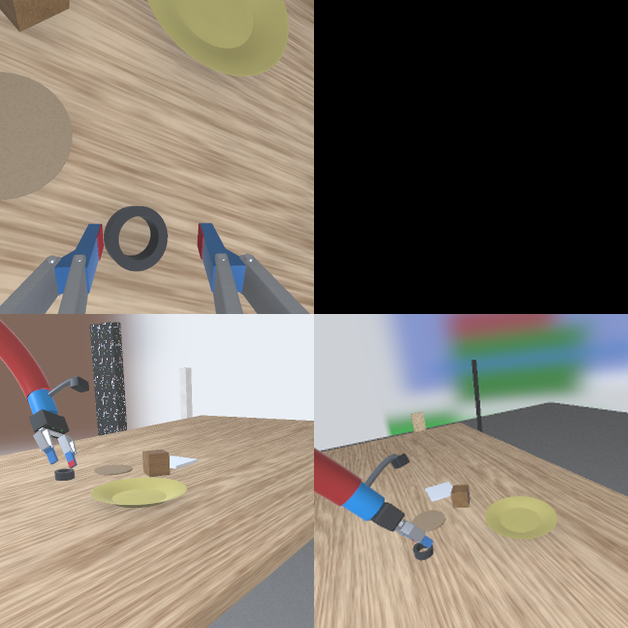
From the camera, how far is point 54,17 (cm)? 21.5
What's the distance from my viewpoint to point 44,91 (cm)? 19.6
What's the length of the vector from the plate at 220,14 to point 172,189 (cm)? 21.3
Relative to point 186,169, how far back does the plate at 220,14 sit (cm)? 4.9
